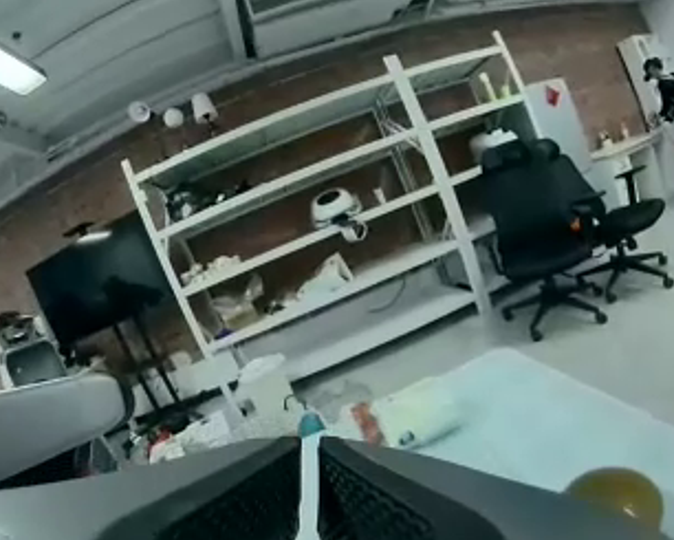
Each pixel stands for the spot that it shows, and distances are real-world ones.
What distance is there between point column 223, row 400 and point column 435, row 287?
210.9 centimetres
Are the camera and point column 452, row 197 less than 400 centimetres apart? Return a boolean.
True
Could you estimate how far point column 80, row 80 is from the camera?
191.9 centimetres
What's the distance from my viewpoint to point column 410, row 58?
278.7 centimetres
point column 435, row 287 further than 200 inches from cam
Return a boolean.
False
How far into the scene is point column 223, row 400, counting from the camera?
268.3 centimetres
